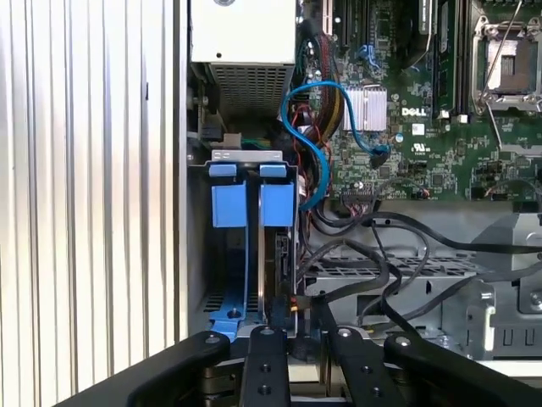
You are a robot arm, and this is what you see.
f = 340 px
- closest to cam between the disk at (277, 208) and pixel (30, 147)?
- The disk at (277, 208), it seems.
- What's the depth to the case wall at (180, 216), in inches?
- The case wall at (180, 216) sits about 7.8in away.
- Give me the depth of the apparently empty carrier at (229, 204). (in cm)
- It's about 21.1cm away.
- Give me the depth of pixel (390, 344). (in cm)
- Approximately 9.9cm.
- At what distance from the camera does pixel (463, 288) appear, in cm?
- Approximately 24.8cm.
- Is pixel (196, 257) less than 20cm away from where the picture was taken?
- no
